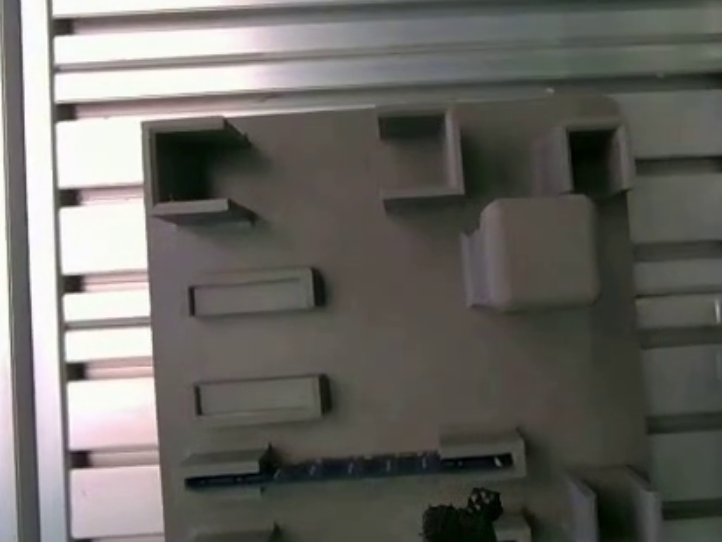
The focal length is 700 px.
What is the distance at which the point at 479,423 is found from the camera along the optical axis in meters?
0.31

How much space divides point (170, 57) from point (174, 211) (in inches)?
3.58

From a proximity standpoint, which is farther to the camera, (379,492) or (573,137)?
(379,492)

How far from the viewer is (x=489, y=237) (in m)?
0.17

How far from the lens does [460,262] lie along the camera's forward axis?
0.31m

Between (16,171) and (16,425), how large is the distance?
0.12 m

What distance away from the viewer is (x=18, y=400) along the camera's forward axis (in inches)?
12.87

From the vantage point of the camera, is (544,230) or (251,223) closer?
(544,230)

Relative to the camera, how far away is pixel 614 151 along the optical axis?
27.5cm

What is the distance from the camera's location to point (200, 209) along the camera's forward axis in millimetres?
277

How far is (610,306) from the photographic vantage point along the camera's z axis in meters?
0.30

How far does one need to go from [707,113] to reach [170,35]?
25.2 cm

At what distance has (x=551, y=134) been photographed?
0.922ft

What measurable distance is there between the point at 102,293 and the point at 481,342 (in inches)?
6.82

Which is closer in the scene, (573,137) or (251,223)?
(573,137)

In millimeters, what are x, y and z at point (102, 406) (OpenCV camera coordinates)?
(-116, 61, 323)

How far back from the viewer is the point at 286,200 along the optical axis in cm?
31.3

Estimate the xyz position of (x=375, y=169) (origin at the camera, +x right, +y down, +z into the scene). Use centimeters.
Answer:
(0.7, -4.5, 31.1)

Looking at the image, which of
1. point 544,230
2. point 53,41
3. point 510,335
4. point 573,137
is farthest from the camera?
point 53,41

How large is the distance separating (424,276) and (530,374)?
64 mm

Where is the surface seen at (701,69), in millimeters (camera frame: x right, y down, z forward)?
(160, -95, 312)

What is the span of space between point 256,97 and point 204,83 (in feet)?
0.08

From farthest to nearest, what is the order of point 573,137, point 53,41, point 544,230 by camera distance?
point 53,41 → point 573,137 → point 544,230
